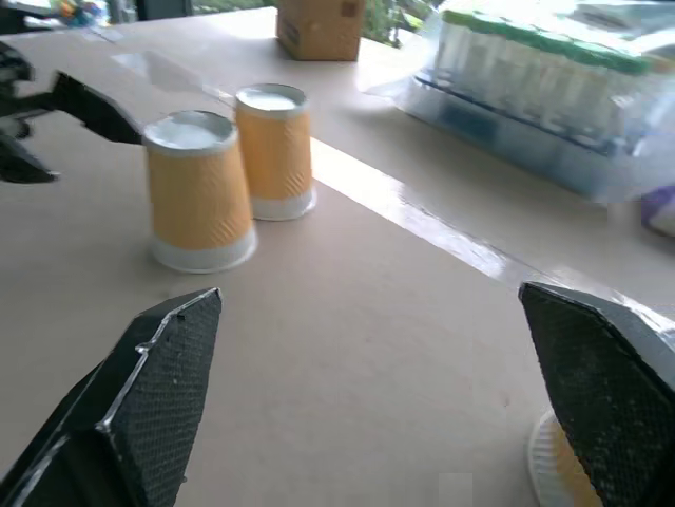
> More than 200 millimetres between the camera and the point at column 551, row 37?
yes
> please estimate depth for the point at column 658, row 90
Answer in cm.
about 34.4 centimetres
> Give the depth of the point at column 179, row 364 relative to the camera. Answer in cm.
about 7.6 centimetres
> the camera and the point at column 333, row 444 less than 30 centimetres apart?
yes
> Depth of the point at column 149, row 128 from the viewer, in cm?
about 23.5 centimetres
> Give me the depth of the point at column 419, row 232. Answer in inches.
about 12.9 inches
